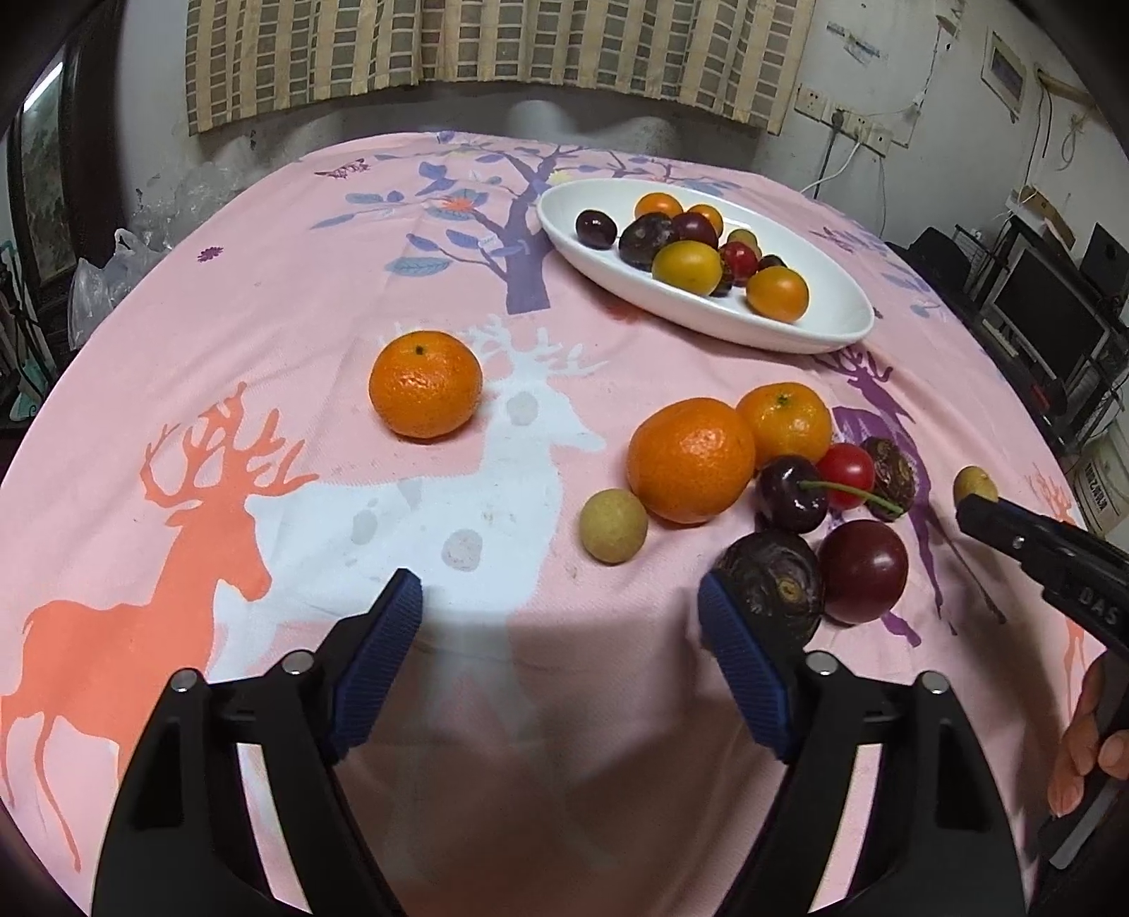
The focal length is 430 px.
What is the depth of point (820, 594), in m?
0.12
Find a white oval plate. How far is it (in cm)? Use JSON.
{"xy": [837, 319], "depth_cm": 25.4}
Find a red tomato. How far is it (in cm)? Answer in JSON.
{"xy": [848, 466], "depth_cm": 14.9}
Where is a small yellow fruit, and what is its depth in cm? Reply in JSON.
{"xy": [613, 517], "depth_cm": 13.3}
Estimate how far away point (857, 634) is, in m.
0.13
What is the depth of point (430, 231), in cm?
28.0
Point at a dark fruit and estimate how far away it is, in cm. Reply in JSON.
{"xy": [864, 561], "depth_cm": 11.6}
